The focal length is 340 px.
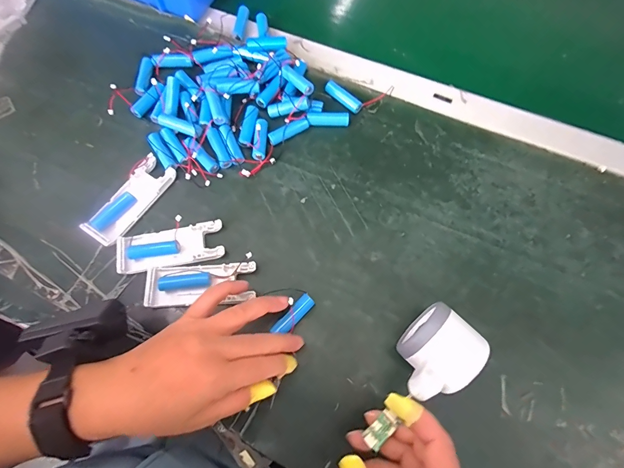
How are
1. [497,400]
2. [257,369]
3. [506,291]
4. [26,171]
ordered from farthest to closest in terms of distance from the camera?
[26,171] → [506,291] → [497,400] → [257,369]

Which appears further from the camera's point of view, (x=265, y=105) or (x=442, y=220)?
(x=265, y=105)

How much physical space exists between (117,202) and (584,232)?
49.5 centimetres

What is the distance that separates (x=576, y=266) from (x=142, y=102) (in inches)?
20.06

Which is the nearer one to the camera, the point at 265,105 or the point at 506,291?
the point at 506,291

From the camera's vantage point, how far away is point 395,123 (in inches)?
16.24

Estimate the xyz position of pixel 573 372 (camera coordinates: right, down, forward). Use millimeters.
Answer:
(243, 129, 319)

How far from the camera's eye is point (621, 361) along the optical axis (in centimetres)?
32.5

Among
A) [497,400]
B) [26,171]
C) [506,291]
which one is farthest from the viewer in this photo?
[26,171]

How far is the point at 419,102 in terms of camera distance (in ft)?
1.384

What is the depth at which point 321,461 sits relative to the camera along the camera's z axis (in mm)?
293

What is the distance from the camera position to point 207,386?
24.8 cm

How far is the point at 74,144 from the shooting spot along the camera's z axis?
401 millimetres

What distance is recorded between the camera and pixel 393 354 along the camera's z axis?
1.067 ft

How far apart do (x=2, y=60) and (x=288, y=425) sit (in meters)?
0.555

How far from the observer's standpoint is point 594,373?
320mm

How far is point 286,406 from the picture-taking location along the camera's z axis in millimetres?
311

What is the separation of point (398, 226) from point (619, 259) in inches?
8.90

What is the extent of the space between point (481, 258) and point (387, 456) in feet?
0.686

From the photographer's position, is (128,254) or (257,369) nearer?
(257,369)

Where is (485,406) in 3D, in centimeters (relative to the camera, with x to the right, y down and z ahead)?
(15.6, 15.6, 31.0)

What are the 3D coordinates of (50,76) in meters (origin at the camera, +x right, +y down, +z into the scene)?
(-0.325, -0.196, 0.428)

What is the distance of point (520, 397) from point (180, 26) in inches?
22.34
